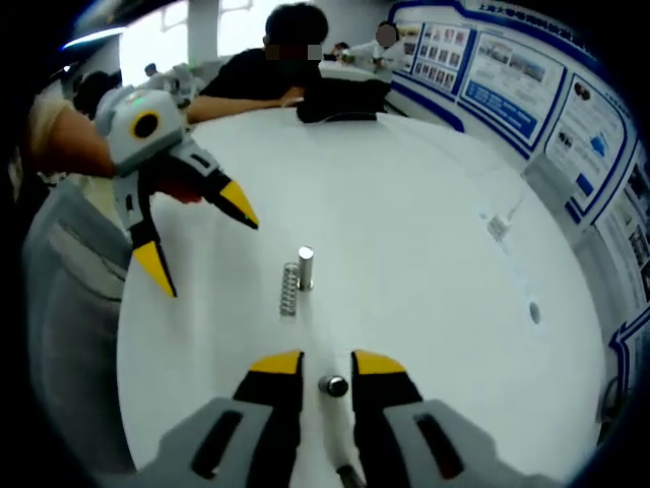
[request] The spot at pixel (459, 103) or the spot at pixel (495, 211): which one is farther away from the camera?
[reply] spot at pixel (459, 103)
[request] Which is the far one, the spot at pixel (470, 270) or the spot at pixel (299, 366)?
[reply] spot at pixel (470, 270)
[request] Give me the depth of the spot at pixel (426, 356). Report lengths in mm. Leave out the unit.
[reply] 184
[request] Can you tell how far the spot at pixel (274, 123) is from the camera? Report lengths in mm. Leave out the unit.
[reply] 446
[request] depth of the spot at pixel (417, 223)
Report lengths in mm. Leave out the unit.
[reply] 292
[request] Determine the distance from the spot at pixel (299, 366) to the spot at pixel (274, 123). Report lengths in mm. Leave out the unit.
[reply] 526
